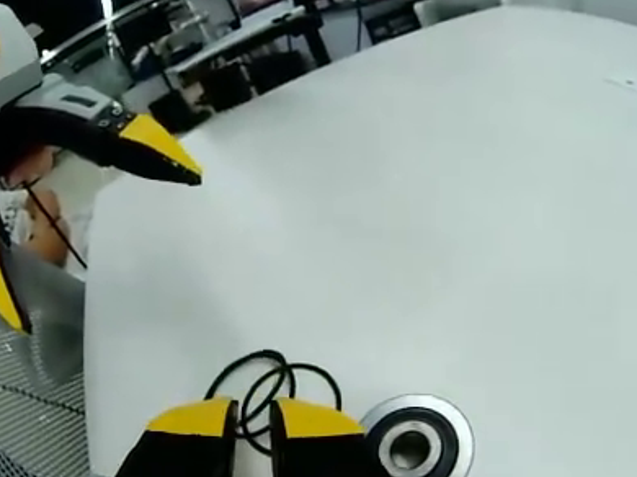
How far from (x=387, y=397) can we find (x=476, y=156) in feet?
0.603

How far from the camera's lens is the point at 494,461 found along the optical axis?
0.307 ft

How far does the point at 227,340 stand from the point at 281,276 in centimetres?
4.8

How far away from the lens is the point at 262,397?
141mm

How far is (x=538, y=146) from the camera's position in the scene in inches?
8.61

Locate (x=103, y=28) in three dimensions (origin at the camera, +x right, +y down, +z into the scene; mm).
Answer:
(-2473, -2562, 2986)

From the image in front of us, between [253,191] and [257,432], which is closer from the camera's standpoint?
[257,432]

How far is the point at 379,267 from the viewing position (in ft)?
0.601

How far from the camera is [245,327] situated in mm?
176

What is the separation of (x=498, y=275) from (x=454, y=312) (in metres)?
0.032

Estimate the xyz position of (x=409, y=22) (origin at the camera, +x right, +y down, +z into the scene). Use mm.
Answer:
(567, -1193, 1629)

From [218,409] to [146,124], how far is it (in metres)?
0.136

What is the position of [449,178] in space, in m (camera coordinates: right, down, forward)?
(0.091, -0.039, 0.221)

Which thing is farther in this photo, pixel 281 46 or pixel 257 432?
pixel 281 46

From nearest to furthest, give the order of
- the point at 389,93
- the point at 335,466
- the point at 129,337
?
the point at 335,466 < the point at 129,337 < the point at 389,93

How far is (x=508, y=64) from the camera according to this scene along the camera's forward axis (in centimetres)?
35.7

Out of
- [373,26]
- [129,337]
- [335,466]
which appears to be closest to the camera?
[335,466]

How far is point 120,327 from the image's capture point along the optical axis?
0.199 meters

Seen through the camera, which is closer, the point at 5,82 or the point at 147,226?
the point at 5,82

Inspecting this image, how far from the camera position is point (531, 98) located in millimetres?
274

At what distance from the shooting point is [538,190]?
0.187 metres

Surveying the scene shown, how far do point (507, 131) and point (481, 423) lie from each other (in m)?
0.226

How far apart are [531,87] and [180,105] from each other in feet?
10.855
